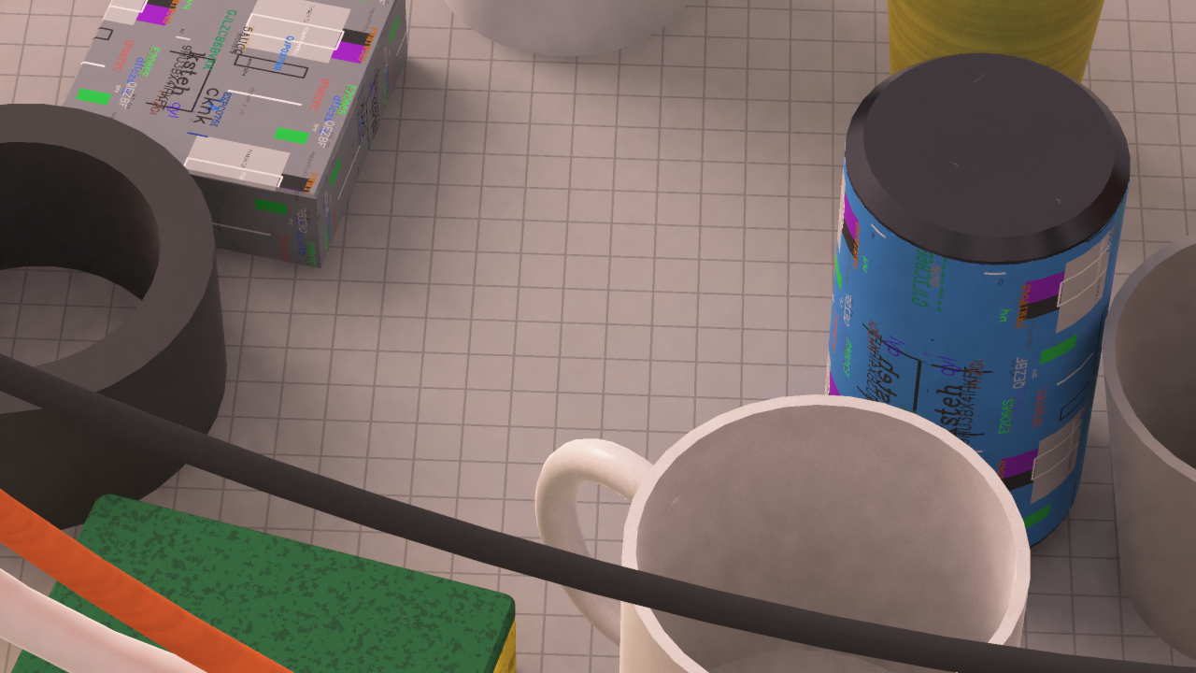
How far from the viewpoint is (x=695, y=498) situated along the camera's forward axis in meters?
0.90

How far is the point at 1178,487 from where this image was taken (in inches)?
35.62

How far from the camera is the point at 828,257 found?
104.9 cm

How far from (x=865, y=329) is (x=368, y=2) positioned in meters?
0.21

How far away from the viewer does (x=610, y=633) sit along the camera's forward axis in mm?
939

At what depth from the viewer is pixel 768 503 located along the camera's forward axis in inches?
36.01

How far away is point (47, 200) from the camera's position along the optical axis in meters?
1.02

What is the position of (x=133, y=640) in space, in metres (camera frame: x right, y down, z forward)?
(-0.079, 0.052, 0.674)

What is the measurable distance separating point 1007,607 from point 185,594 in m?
0.20

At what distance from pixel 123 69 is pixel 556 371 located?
0.14 meters

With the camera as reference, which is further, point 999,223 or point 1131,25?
point 1131,25

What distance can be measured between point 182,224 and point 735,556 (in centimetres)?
17.1

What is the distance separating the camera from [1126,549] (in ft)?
3.15

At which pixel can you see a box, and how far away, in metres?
(253,105), 1.044 metres

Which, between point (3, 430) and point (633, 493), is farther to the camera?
point (3, 430)

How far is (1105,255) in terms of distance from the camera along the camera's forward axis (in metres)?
0.91

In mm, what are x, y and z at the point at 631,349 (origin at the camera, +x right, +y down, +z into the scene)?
(9, 3, 1028)

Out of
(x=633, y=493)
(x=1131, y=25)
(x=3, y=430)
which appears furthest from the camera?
(x=1131, y=25)
